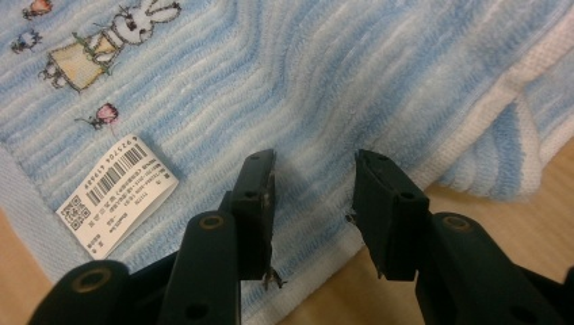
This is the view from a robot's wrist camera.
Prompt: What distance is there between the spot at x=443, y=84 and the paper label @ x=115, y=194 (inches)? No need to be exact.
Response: Around 5 in.

